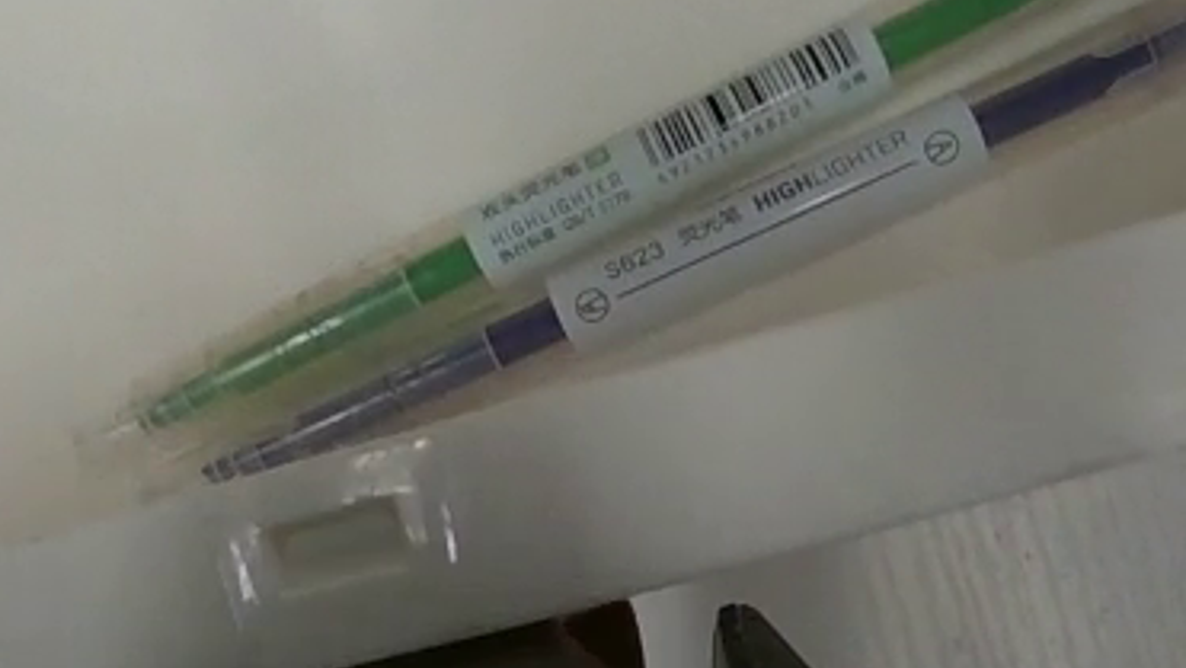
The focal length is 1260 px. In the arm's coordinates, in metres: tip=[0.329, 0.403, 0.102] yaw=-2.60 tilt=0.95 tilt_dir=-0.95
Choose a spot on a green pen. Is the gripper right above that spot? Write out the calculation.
Green pen: pixel (669, 155)
Where the gripper would land: (649, 611)
Offset right in the image ≈ 0.010 m
Offset up in the image ≈ 0.057 m
Image right, in the arm's axes = (cos(yaw), sin(yaw)) = (cos(-2.60), sin(-2.60)) = (-0.857, -0.516)
Image up, in the arm's axes = (-sin(yaw), cos(yaw)) = (0.516, -0.857)
Move = offset right × image right + offset up × image up = 0.010 × (-0.857, -0.516) + 0.057 × (0.516, -0.857) = (0.021, -0.054) m
Target = tip + move = (0.329, 0.403) + (0.021, -0.054) = (0.350, 0.349) m
Distance to move = √(0.021² + (-0.054)²) = 0.058 m
Lined up (within 0.02 m)? 0.058 ≥ 0.02, so no
